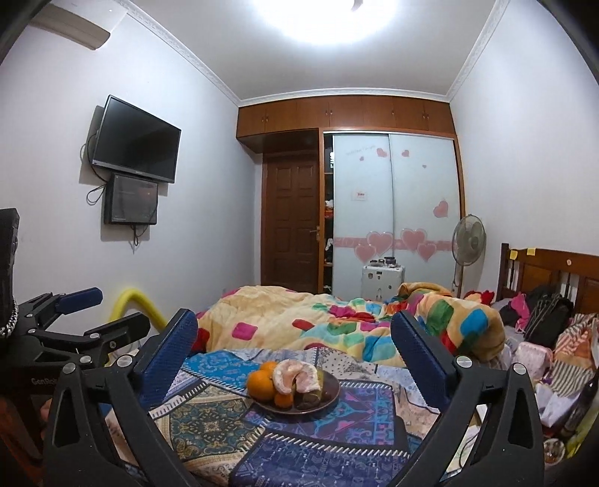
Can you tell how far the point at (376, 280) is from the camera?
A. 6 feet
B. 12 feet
A.

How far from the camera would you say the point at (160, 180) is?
4 feet

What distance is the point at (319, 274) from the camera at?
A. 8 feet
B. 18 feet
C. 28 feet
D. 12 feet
A.

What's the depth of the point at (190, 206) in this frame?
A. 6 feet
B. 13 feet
A.

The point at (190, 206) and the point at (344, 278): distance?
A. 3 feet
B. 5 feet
B.

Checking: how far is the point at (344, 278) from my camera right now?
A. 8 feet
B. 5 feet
A.

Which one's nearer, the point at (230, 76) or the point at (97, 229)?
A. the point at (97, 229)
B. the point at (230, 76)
A.

